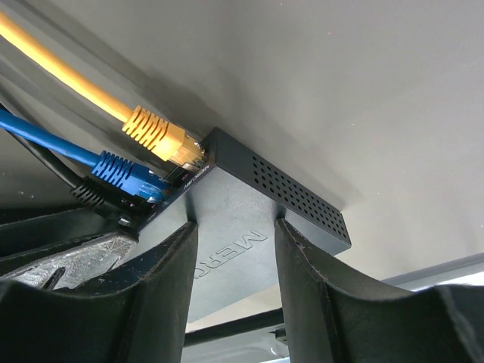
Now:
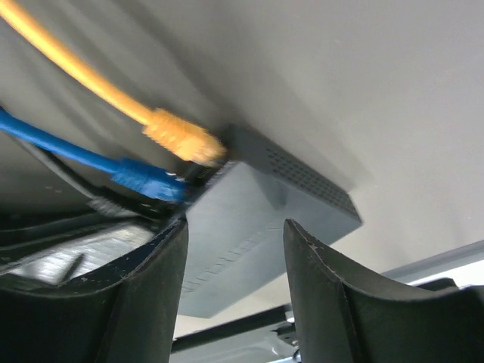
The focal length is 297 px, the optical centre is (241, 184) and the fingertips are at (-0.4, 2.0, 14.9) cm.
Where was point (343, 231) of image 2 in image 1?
[334, 250]
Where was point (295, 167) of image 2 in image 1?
[282, 179]
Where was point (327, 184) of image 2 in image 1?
[316, 200]
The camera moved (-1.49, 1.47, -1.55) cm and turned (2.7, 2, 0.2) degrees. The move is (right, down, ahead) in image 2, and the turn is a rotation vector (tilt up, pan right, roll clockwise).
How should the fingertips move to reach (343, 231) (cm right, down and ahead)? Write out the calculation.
In image 1: (334, 250)
Lens distortion: small
Corrected for the turn = (334, 250) rotated by (-2.7, -2, -0.2) degrees = (324, 264)
Shift in y = 264 − 231 = 33 px
Pixels from centre = 264 − 184 = 80 px
Depth = (focal length × move down − pixels from centre × move ahead) / shift = (297 × 1.47 − 80 × (-1.55)) / 33 = (436.59 − (-124)) / 33 = 560.59 / 33 = 17.0 cm
Right of the camera = (x − centre x) × depth / focal length = (343 − 241) × 17.0 / 297 = 5.8 cm
Down from the camera = (y − centre y) × depth / focal length = (231 − 184) × 17.0 / 297 = 2.7 cm
Offset = (right, down, depth) − fingertips = (5.8, 2.7, 17.0) − (-0.4, 2.0, 14.9) = (6.2, 0.7, 2.1) cm
Between the fingers? no
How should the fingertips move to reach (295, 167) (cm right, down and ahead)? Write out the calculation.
In image 1: (282, 179)
Lens distortion: small
Corrected for the turn = (282, 179) rotated by (-2.7, -2, -0.2) degrees = (271, 193)
Shift in y = 193 − 167 = 26 px
Pixels from centre = 193 − 184 = 9 px
Depth = (focal length × move down − pixels from centre × move ahead) / shift = (297 × 1.47 − 9 × (-1.55)) / 26 = (436.59 − (-13.95)) / 26 = 450.54 / 26 = 17.3 cm
Right of the camera = (x − centre x) × depth / focal length = (295 − 241) × 17.3 / 297 = 3.1 cm
Down from the camera = (y − centre y) × depth / focal length = (167 − 184) × 17.3 / 297 = -1.0 cm
Offset = (right, down, depth) − fingertips = (3.1, -1.0, 17.3) − (-0.4, 2.0, 14.9) = (3.5, -3.0, 2.4) cm
Between the fingers? no
